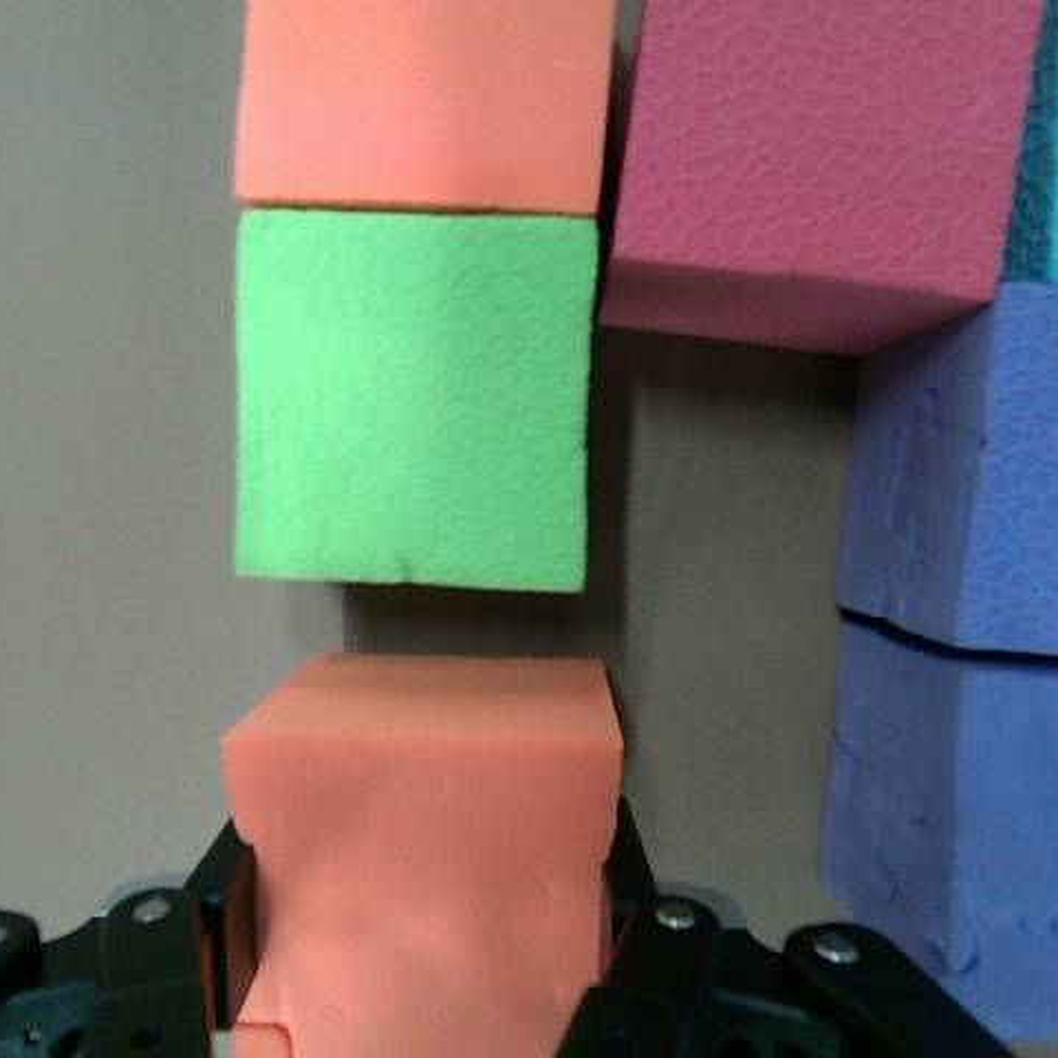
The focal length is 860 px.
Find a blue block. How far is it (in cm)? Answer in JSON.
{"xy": [1019, 483], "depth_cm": 13.3}
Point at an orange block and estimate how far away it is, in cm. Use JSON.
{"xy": [422, 799], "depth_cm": 13.0}
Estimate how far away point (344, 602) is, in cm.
20.1
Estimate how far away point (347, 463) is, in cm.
14.1
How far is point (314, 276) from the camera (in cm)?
13.9
